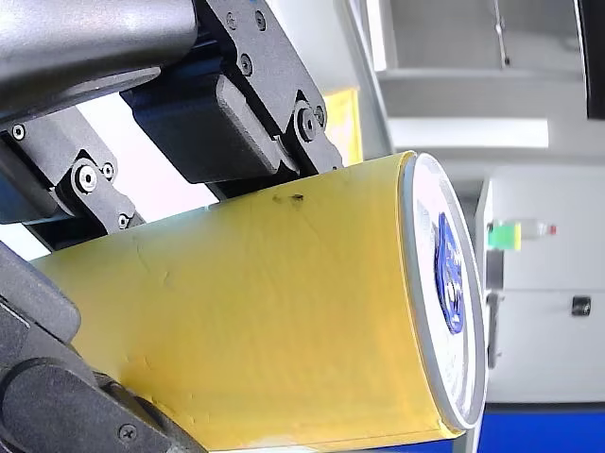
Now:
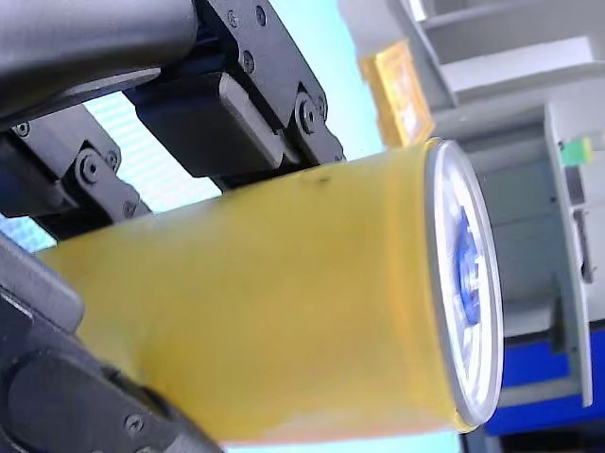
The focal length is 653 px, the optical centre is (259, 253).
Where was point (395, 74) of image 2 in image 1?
[339, 119]
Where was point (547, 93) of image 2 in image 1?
[488, 169]
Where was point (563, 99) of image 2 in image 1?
[504, 179]
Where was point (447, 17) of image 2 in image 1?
[403, 72]
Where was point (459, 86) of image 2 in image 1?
[402, 143]
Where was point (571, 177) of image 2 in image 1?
[493, 261]
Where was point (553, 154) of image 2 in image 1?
[480, 233]
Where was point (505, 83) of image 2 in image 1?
[449, 150]
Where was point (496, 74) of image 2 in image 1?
[443, 139]
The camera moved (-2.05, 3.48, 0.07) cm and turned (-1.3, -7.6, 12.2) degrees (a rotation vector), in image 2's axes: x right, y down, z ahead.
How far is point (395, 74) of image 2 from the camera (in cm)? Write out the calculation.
Same point in image 1: (339, 119)
Lens distortion: too large to triangulate
Depth ≈ 171.8 cm
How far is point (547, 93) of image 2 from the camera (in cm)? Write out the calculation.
Same point in image 1: (488, 169)
Lens distortion: too large to triangulate
Depth ≈ 218.7 cm
